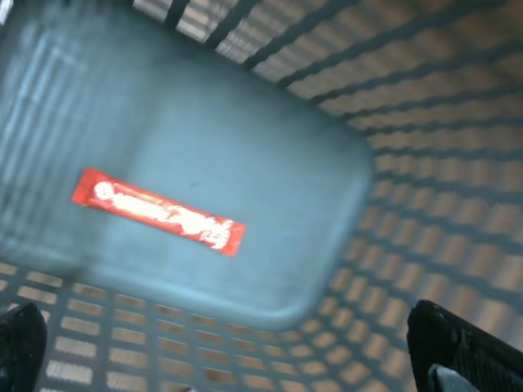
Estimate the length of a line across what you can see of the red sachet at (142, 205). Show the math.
Physical span ≈ 15.6 cm
Edges: (79, 183), (241, 240)
Apparent span = √((241 - 79)² + (240 - 183)²) = 172 px
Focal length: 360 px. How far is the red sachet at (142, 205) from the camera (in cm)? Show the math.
Depth = focal length × physical span / apparent span = 360 × 15.6 / 172 = 32.7 cm
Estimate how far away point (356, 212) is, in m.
0.359
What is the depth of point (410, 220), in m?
0.302
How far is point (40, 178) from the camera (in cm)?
29.2
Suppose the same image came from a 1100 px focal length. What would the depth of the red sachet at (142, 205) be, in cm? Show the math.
Depth = focal length × physical span / apparent span = 1100 × 15.6 / 172 = 99.8 cm
